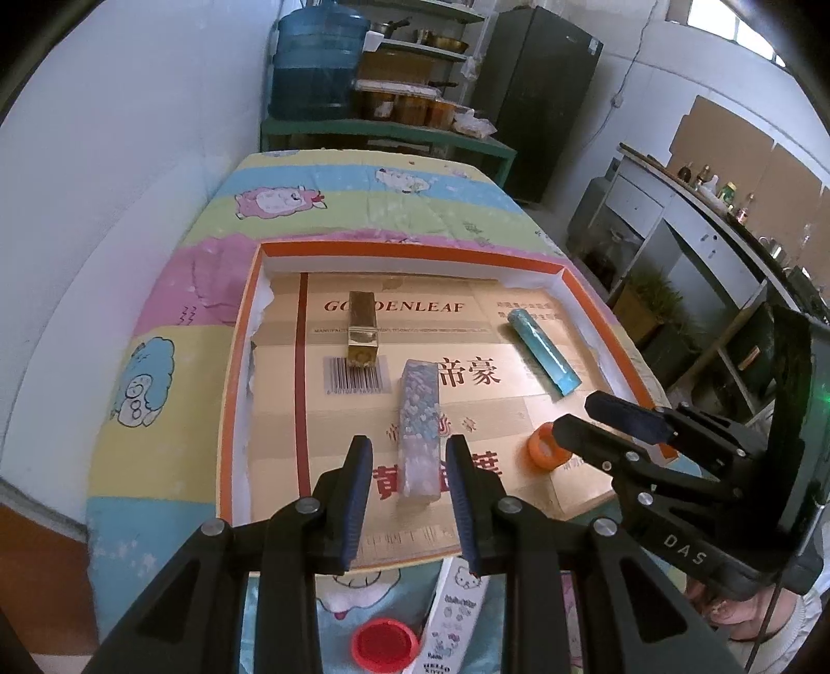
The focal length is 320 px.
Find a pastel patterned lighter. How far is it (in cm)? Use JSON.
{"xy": [418, 394], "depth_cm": 17.5}
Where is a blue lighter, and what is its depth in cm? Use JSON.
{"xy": [542, 350], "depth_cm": 23.6}
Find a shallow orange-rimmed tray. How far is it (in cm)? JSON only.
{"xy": [415, 250], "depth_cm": 26.1}
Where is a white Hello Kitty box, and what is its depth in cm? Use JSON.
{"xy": [457, 612], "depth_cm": 11.8}
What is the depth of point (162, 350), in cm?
17.8
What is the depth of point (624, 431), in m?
0.159
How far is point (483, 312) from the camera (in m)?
0.265
